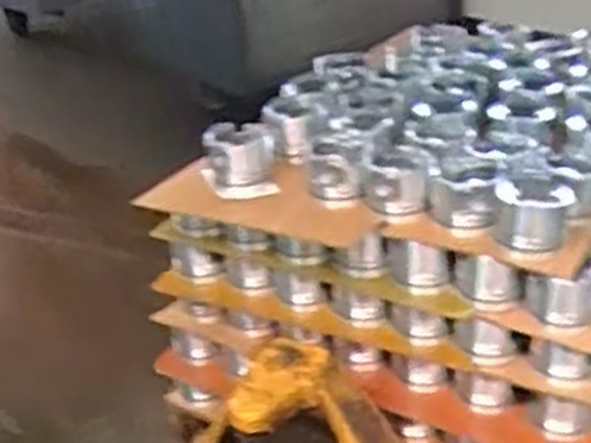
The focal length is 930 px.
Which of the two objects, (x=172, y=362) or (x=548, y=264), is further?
(x=172, y=362)

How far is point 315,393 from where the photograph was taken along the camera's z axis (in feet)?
4.657

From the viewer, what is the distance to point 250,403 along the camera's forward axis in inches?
53.62

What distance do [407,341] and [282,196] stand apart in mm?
345

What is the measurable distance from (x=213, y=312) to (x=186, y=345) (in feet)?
0.348

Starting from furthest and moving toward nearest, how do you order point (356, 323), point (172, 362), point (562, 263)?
point (172, 362), point (356, 323), point (562, 263)

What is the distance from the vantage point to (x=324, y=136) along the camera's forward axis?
65.07 inches

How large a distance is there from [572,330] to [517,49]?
0.854 m

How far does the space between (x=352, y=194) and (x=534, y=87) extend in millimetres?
496

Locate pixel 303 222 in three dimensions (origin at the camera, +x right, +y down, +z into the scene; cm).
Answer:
(1.5, 0.2, 157.2)

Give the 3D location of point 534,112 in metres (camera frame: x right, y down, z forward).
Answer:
(0.445, -0.203, 1.713)

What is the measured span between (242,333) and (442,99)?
0.598 meters

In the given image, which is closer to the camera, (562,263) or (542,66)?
(562,263)

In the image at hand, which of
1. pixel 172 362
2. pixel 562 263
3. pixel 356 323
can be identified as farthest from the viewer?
pixel 172 362

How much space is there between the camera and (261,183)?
1.680 m

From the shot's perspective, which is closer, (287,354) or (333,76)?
(287,354)

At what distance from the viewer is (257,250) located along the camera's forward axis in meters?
1.683

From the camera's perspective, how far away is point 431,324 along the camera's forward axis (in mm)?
1514

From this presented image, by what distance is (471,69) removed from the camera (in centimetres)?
196.4

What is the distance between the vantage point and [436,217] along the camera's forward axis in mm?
1486

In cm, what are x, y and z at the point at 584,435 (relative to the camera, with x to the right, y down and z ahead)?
(46.0, 34.0, 145.3)

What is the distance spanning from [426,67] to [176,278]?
0.693 metres

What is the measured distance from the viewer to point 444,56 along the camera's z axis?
6.668 feet
